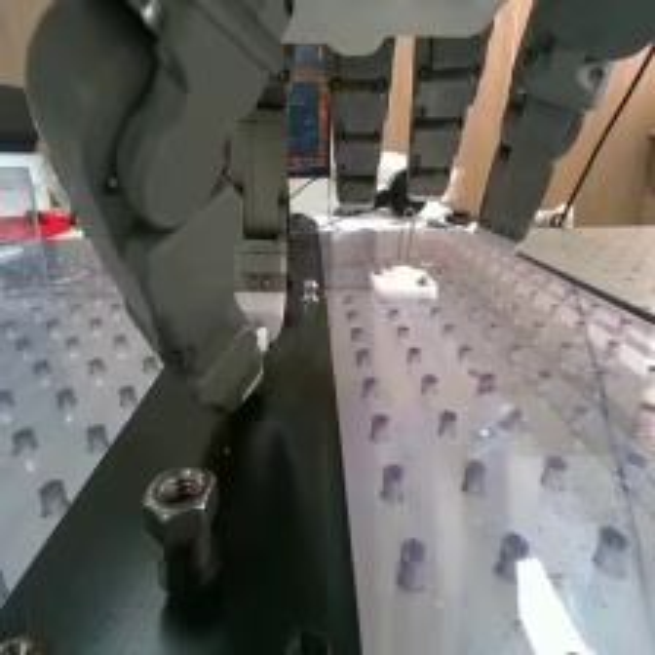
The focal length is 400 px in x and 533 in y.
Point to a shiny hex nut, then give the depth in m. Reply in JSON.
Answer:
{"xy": [182, 504], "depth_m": 0.077}

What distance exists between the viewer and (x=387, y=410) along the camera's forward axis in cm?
14.7

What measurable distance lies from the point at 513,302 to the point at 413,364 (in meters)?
0.106

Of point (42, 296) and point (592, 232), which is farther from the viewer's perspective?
point (592, 232)

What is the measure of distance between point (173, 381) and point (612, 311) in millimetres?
240

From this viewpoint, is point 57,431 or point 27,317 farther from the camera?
point 27,317

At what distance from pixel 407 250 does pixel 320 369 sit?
0.811 ft

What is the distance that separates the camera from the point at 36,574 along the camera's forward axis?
0.273 feet

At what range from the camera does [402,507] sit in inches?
4.20

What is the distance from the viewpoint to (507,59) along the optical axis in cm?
246.1

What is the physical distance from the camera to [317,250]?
14.08 inches

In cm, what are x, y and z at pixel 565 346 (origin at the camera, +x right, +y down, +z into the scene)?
(11.3, 0.7, 19.2)

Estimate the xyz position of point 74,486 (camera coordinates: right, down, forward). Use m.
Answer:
(-0.075, 0.036, 0.116)

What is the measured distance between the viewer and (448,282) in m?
0.288

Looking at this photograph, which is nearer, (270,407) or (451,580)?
(451,580)

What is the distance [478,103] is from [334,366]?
8.939ft

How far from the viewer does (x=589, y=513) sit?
0.341ft

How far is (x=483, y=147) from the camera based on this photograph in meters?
2.582
